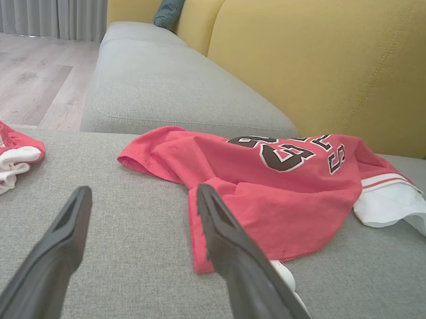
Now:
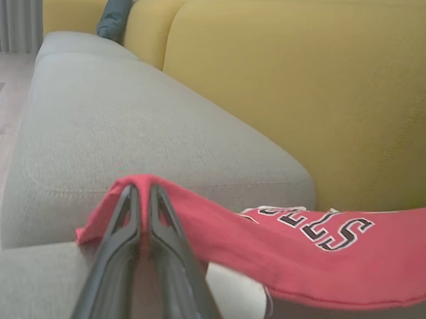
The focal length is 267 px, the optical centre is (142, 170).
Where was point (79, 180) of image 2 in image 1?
[126, 112]
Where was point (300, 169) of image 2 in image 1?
[288, 124]
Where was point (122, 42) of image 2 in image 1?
[175, 31]
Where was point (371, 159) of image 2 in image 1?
[341, 116]
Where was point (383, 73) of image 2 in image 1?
[353, 49]
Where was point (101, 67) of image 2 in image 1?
[151, 50]
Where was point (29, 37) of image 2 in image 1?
[94, 27]
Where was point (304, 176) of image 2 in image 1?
[289, 128]
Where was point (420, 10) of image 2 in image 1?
[385, 1]
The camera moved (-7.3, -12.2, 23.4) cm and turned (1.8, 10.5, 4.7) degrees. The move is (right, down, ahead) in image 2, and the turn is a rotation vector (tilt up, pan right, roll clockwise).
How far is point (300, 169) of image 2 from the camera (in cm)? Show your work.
In image 1: (288, 124)
Lens distortion: small
With the camera's turn undone = (288, 124) rotated by (-1.8, -10.5, -4.7) degrees = (226, 127)
Parallax in x = 226 - 300 = -74 px
Pixels from centre = 226 - 142 = 84 px
Depth = (focal length * move right - pixels from centre * move ahead) / parallax = (267 * (-7.3) - 84 * 23.4) / (-74) = (-1949.1 - 1965.6) / (-74) = -3914.7 / (-74) = 52.9 cm
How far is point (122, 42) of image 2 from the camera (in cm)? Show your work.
In image 1: (175, 31)
Lens distortion: small
With the camera's turn undone = (175, 31) rotated by (-1.8, -10.5, -4.7) degrees = (115, 42)
Parallax in x = 115 - 122 = -7 px, too small to triangulate
Estimated depth: about 205.4 cm
